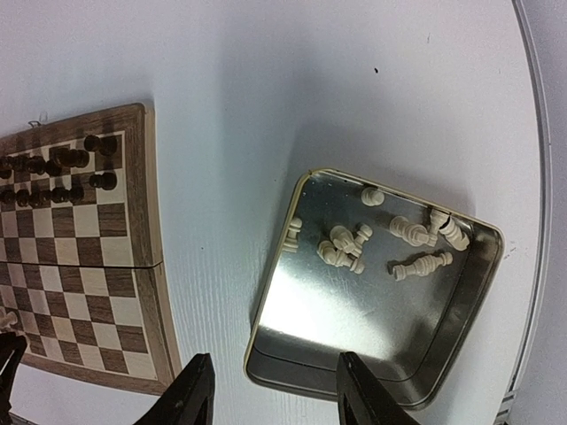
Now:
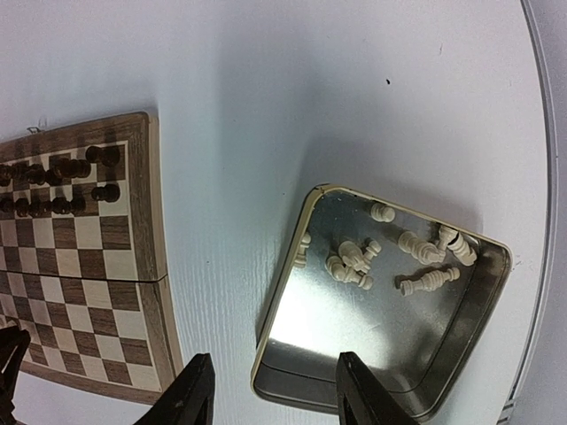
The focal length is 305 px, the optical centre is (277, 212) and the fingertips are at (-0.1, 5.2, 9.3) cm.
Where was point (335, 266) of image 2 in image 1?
[326, 250]
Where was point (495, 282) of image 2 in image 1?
[488, 266]
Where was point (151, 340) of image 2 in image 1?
[147, 326]
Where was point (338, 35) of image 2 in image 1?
[329, 27]
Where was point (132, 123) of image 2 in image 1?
[129, 114]
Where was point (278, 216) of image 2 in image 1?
[271, 202]
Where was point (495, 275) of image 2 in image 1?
[488, 260]
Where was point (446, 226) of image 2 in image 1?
[437, 209]
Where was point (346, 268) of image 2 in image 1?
[338, 252]
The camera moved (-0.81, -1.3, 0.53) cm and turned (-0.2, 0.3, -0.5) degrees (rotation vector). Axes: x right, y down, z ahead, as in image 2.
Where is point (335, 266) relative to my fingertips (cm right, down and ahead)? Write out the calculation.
Match in image 1: (326, 250)
Lens distortion: small
Without the rotation = (326, 250) rotated by (0.2, -0.3, 0.5) degrees = (324, 249)
Parallax in y = 249 − 266 = -17 px
Pixels from centre = 249 − 212 = 37 px
Depth = (focal length × move down − pixels from centre × move ahead) ÷ parallax = (305 × (-1.3) − 37 × 0.53) ÷ (-17) = (-396.5 − 19.61) ÷ (-17) = -416.11 ÷ (-17) = 24.5 cm
Right of the camera ≈ 4.8 cm
Down from the camera ≈ 4.4 cm
Offset = (right, down, depth) − fingertips = (4.8, 4.4, 24.5) − (-0.1, 5.2, 9.3) = (4.9, -0.8, 15.2) cm
Would the fingertips close on that exact spot? no
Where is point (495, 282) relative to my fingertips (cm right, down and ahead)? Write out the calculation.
Match in image 1: (488, 266)
Lens distortion: too large to triangulate
Depth ≈ 21.4 cm
Right of the camera ≈ 19.0 cm
Down from the camera ≈ 6.0 cm
Offset = (right, down, depth) − fingertips = (19.0, 6.0, 21.4) − (-0.1, 5.2, 9.3) = (19.1, 0.8, 12.1) cm
Would the fingertips close on that exact spot? no
